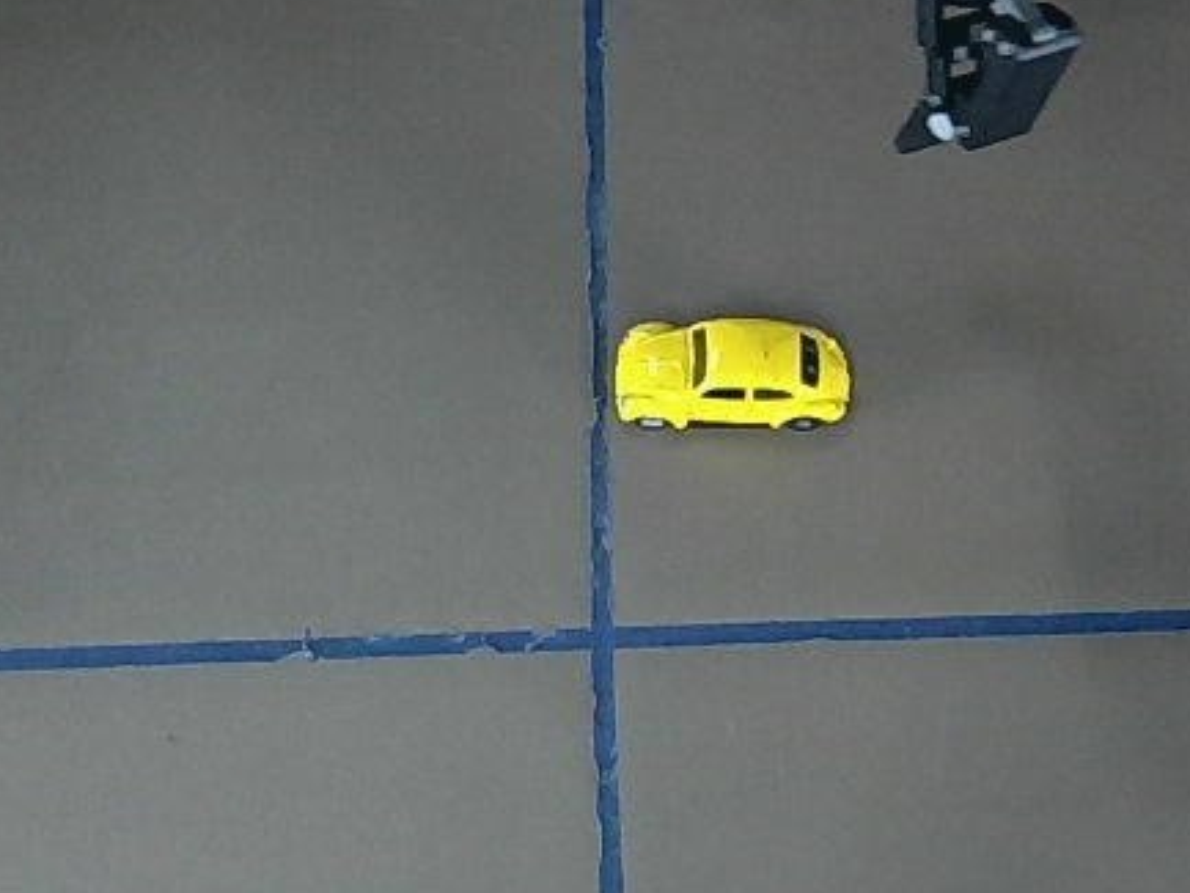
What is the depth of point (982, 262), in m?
0.920
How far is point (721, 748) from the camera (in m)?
0.814
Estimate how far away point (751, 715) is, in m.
0.819
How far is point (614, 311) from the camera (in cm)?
89.8
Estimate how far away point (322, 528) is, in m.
0.847
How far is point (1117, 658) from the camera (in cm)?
84.2
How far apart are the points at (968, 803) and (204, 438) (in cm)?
37.9
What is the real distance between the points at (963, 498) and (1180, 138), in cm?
23.2
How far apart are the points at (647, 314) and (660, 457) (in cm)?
6.8
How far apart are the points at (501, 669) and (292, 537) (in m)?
0.113
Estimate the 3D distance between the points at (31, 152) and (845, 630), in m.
0.456
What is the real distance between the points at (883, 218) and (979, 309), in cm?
6.6
